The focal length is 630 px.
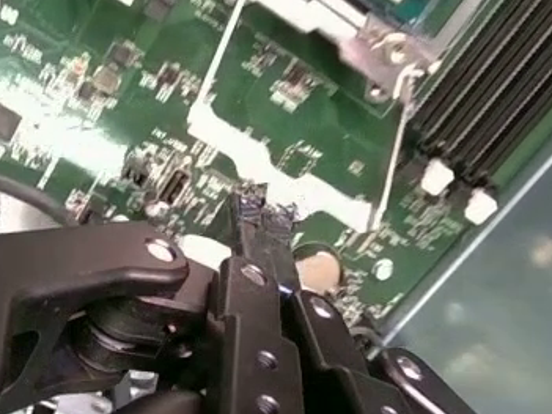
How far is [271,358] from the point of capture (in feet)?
0.320

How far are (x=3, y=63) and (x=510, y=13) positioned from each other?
0.159 meters

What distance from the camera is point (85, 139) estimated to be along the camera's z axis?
0.205m

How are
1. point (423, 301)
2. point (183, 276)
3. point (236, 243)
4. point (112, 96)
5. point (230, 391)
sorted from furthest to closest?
point (423, 301), point (112, 96), point (236, 243), point (183, 276), point (230, 391)

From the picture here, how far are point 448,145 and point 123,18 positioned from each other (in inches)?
4.52

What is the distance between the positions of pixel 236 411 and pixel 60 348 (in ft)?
0.142

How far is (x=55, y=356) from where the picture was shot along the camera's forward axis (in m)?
0.105

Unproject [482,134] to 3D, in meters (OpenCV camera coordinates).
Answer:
(0.069, -0.024, 0.223)

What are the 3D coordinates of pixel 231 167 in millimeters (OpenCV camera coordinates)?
(-16, -13, 218)

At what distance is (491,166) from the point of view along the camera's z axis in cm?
22.8

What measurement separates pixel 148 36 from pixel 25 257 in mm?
120

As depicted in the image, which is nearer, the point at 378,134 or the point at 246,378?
the point at 246,378

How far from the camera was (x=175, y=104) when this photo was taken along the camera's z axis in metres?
0.205

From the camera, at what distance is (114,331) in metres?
0.109

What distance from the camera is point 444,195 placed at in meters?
0.217

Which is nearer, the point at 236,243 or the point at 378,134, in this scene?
the point at 236,243

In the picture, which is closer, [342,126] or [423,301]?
[342,126]

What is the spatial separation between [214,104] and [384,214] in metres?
0.075

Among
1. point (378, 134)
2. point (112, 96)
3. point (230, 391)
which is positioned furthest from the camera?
point (378, 134)

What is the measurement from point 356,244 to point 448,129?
52 mm

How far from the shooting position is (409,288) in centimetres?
25.0

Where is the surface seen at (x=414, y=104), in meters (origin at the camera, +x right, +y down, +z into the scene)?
(0.045, -0.034, 0.219)

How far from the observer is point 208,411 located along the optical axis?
0.083 metres
